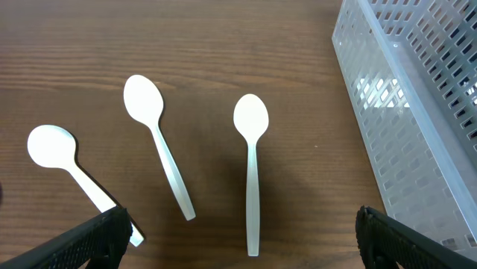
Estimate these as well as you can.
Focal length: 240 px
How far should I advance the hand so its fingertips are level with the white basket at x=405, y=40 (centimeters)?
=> 29.2 cm
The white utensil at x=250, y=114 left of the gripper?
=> No
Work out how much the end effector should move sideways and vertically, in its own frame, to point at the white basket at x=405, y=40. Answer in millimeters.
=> 232 mm right, then 43 mm up
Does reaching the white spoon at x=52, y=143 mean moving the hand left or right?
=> Left
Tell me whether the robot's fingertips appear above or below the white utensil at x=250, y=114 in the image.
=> Below
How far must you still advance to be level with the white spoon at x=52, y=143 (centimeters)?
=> 13.5 cm
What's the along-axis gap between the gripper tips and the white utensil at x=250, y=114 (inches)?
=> 6.9 in
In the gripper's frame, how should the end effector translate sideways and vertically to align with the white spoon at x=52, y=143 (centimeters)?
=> 18.2 cm left, then 3.7 cm down
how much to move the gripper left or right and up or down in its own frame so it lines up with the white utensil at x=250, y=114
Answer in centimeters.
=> 1.2 cm right, then 2.3 cm down
